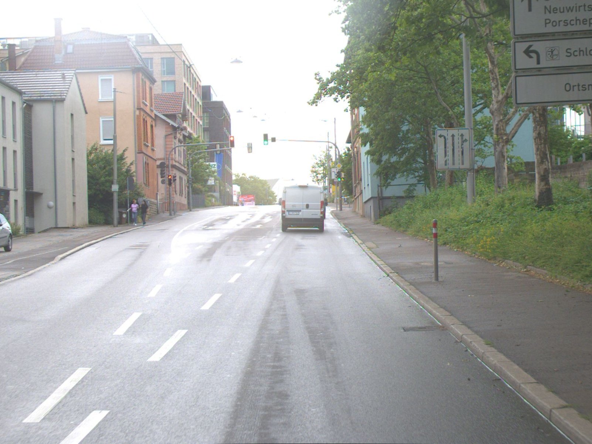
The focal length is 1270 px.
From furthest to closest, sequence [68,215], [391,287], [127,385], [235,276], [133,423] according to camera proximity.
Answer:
1. [68,215]
2. [235,276]
3. [391,287]
4. [127,385]
5. [133,423]

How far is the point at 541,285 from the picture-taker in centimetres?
2010

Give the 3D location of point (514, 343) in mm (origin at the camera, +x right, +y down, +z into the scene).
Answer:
(2201, 1215, 12743)

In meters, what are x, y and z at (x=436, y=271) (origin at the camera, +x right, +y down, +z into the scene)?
(2.75, 0.96, 24.84)

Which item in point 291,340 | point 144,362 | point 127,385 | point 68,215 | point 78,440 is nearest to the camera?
point 78,440

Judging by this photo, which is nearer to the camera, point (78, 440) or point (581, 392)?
point (78, 440)

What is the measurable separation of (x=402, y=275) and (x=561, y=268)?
368 cm

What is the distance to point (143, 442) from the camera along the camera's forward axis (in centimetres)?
819

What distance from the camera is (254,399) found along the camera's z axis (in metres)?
9.98

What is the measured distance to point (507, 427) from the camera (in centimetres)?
865

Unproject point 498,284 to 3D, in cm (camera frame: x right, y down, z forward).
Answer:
(330, 102, 2064)

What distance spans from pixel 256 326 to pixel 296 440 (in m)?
7.76

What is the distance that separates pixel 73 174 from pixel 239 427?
68.5 meters

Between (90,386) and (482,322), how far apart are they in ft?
19.5

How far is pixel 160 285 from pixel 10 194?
122ft

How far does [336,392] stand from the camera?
10.2 metres

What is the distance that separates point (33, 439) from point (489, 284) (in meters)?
13.5

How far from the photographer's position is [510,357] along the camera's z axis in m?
11.7

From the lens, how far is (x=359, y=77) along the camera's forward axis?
57.2m

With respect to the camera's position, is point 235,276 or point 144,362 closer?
point 144,362

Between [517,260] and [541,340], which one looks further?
[517,260]

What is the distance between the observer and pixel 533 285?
19.9 meters

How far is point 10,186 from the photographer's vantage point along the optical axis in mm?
59013
